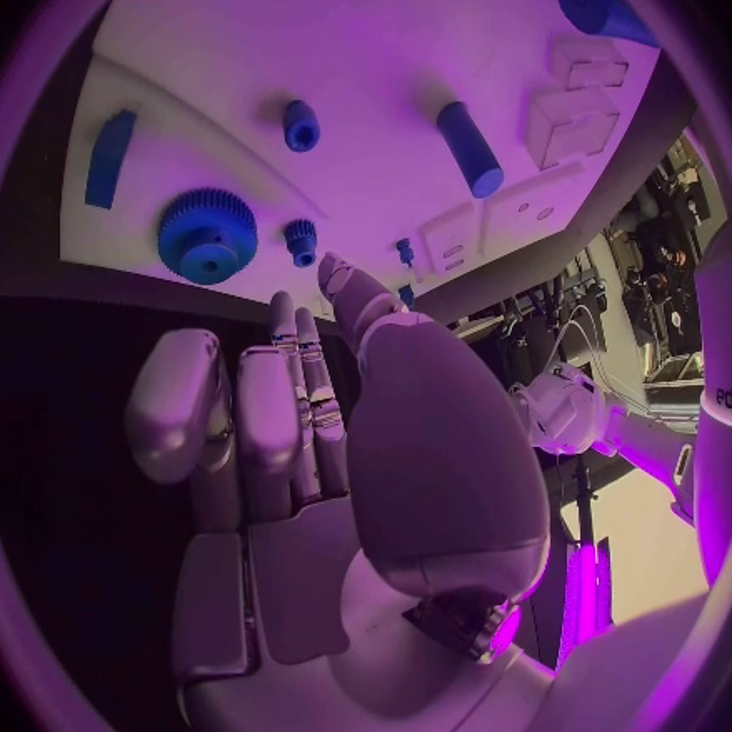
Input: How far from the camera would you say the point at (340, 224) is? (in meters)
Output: 0.148 m
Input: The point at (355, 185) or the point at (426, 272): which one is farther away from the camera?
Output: the point at (426, 272)
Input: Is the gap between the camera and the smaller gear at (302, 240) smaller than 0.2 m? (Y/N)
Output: Y
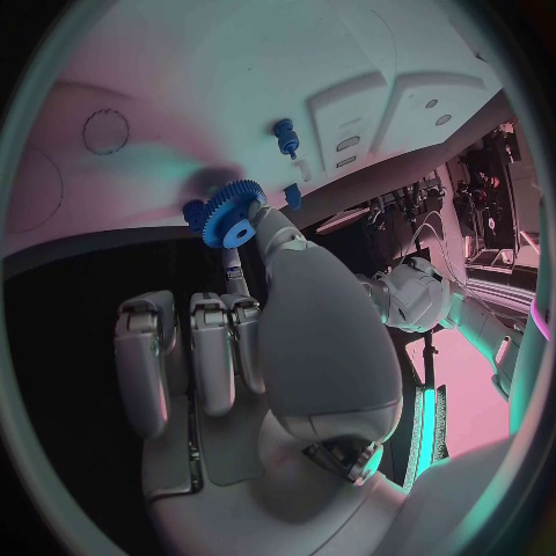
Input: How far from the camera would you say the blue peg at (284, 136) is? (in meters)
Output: 0.084 m
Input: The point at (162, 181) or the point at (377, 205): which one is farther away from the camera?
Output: the point at (377, 205)
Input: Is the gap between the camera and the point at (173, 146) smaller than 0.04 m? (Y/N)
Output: N
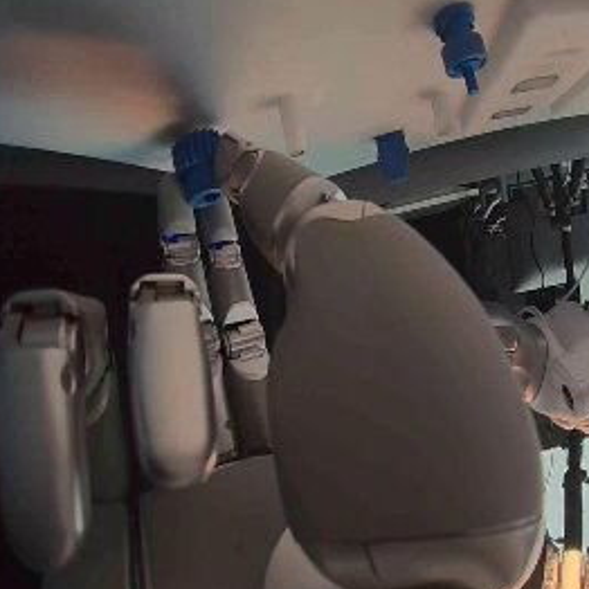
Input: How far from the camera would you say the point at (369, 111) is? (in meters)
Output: 0.135 m
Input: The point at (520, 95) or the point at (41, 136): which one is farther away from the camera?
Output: the point at (520, 95)
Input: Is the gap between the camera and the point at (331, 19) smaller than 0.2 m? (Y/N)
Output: Y
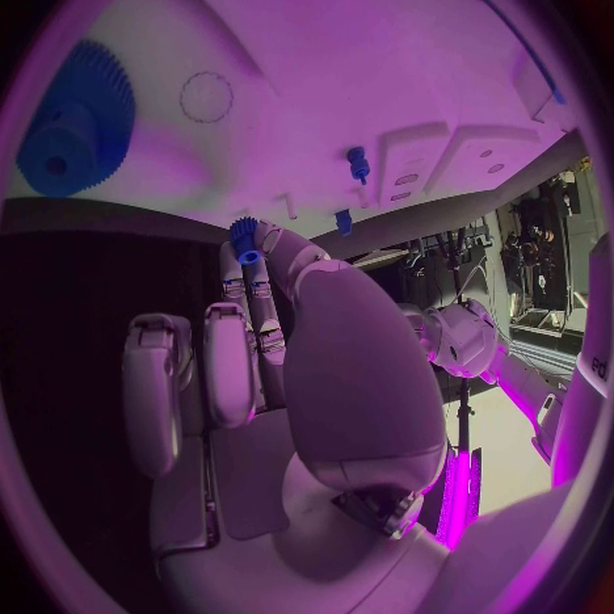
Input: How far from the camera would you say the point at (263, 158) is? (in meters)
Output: 0.094 m
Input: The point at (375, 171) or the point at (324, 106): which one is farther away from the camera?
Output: the point at (375, 171)
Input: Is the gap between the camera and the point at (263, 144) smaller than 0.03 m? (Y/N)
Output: N
